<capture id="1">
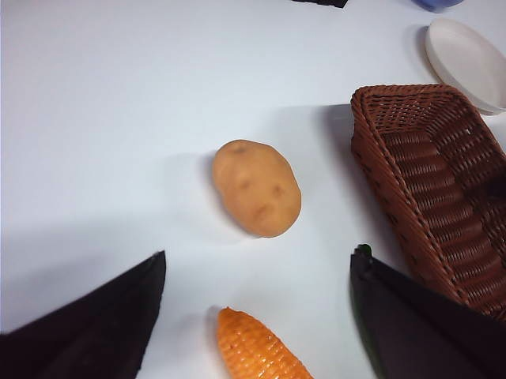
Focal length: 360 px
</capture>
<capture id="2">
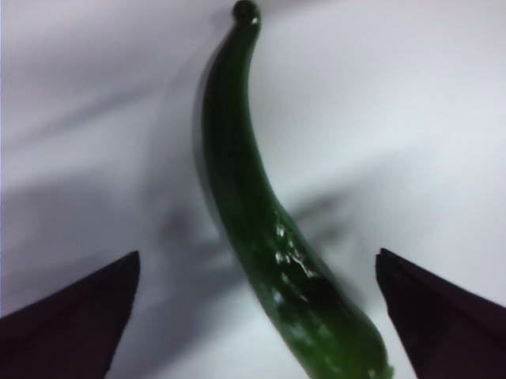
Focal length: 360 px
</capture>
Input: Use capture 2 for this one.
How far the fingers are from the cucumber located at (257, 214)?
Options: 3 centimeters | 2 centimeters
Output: 2 centimeters
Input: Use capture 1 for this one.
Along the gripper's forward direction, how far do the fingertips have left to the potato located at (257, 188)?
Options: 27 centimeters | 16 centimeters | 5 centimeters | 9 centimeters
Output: 16 centimeters
